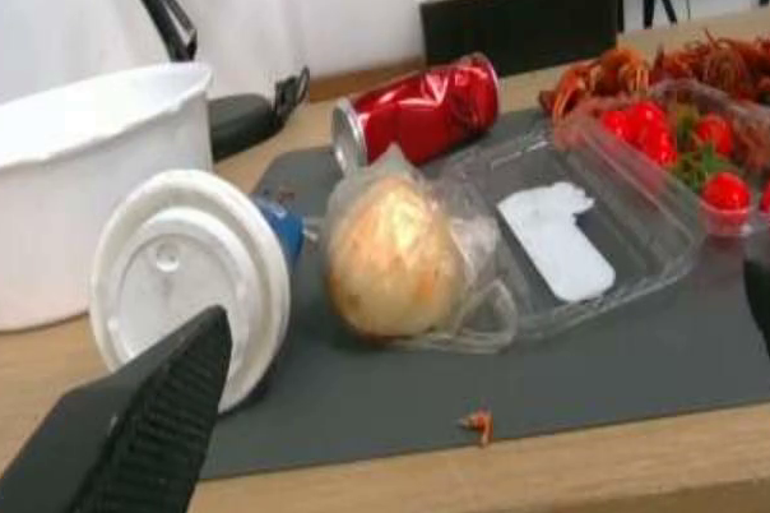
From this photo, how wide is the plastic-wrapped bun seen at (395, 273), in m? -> 0.069
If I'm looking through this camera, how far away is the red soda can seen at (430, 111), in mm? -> 522
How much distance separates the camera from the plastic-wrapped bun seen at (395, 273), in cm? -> 31.0
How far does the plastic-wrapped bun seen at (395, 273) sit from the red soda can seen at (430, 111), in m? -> 0.234
